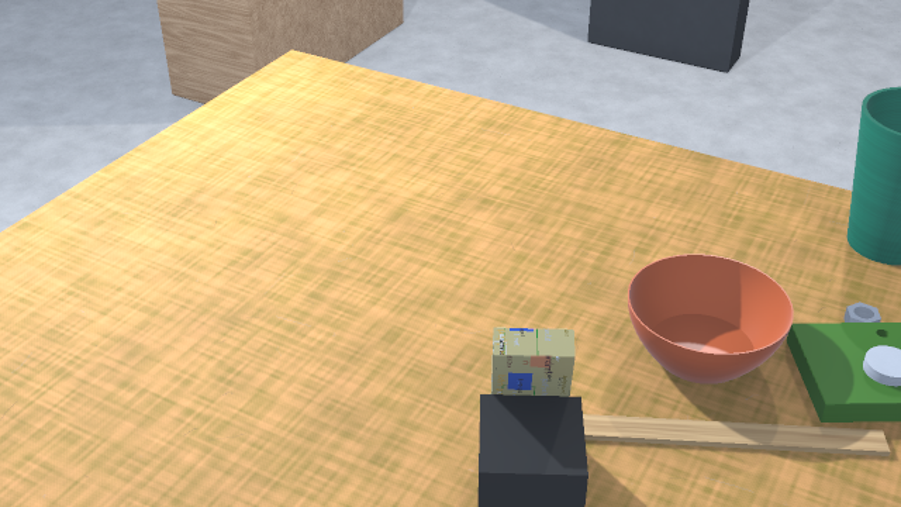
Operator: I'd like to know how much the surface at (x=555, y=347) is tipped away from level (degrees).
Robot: 14
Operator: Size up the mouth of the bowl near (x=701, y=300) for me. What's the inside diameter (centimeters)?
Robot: 9.7
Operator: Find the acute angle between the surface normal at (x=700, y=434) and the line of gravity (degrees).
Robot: 2
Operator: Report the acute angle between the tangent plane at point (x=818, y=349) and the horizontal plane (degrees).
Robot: 0
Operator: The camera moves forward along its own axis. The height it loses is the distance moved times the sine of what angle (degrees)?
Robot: 35
